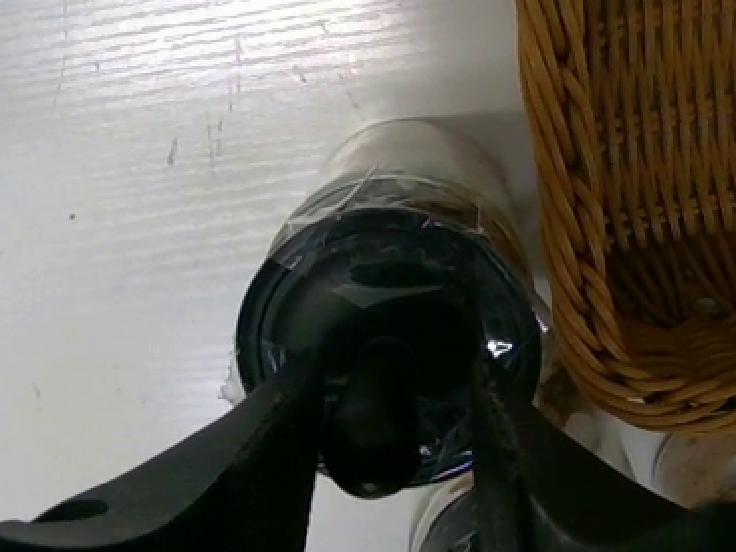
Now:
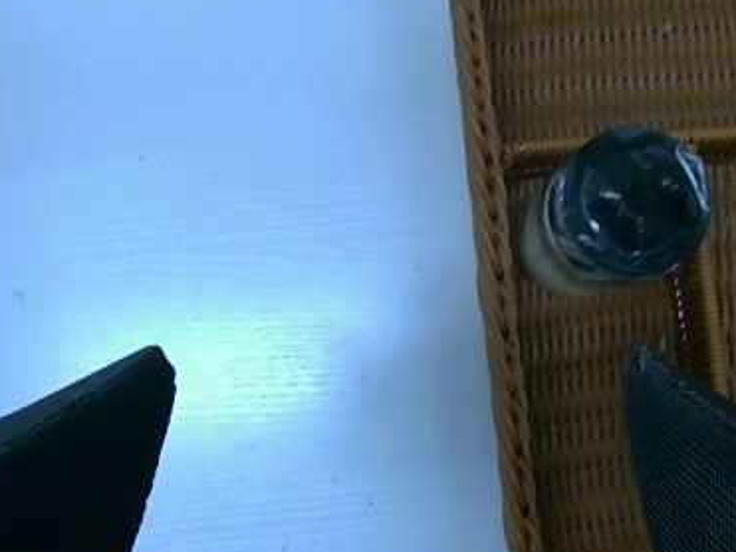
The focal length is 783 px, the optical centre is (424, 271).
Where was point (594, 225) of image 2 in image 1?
out of view
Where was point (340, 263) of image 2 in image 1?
out of view
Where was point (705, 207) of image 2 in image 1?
out of view
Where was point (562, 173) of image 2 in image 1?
out of view
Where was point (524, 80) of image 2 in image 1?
out of view
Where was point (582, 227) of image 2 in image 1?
out of view
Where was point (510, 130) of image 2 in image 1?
out of view
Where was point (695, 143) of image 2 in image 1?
out of view
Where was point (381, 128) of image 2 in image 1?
out of view
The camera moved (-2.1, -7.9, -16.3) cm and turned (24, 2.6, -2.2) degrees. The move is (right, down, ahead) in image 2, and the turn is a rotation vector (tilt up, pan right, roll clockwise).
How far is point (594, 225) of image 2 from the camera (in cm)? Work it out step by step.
Same point in image 1: out of view, so can't triangulate
Depth by eye ≈ 30.5 cm
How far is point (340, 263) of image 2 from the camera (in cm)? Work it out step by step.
Same point in image 1: out of view, so can't triangulate
Depth by eye ≈ 42.1 cm
